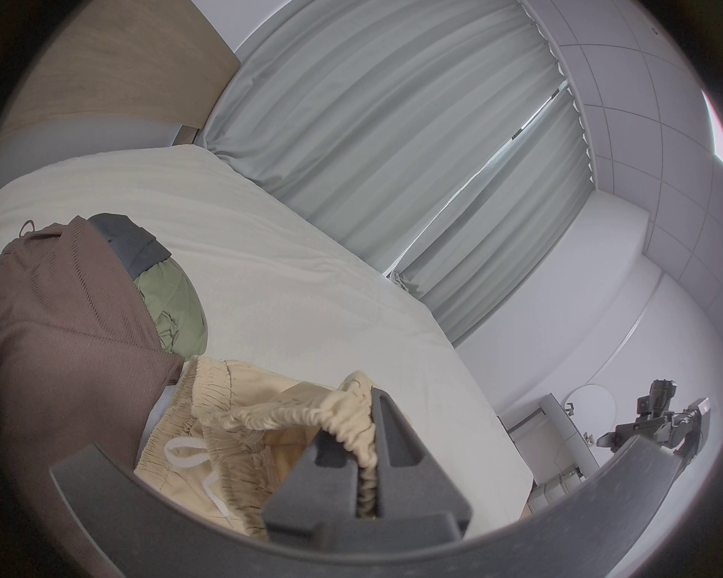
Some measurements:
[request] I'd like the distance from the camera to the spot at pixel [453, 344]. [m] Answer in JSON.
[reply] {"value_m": 2.093}
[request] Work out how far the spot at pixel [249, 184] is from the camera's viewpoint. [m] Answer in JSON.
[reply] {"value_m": 0.821}
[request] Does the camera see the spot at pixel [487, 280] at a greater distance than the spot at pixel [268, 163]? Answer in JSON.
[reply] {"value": true}
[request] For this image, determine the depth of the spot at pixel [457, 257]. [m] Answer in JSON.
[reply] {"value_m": 1.431}
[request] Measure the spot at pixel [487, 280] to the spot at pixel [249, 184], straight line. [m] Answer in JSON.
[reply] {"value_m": 1.962}
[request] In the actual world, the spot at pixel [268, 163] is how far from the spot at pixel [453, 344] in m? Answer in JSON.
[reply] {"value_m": 2.358}
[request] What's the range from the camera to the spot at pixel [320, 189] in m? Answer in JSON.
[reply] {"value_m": 1.014}
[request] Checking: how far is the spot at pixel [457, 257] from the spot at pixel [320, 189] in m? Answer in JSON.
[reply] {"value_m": 1.106}
